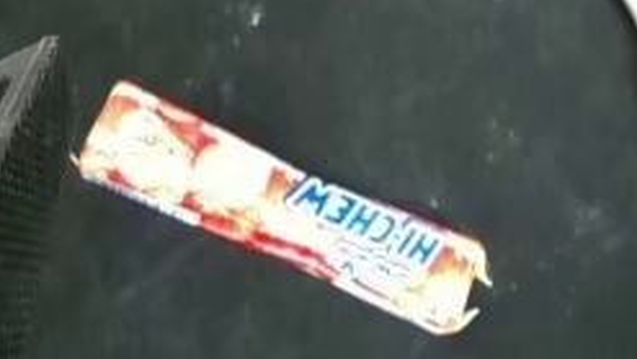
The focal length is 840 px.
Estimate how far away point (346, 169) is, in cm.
27.7
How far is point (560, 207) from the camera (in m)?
0.291
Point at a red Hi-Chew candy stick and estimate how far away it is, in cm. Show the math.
Pixel: (158, 153)
Endpoints: (96, 125), (467, 293)
Apparent size = √((467 - 96)² + (293 - 125)²) = 407 px
Actual size ≈ 12.3 cm
Distance = focal length × actual size / apparent size = 840 × 12.3 / 407 = 25.4 cm
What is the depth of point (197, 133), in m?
0.252
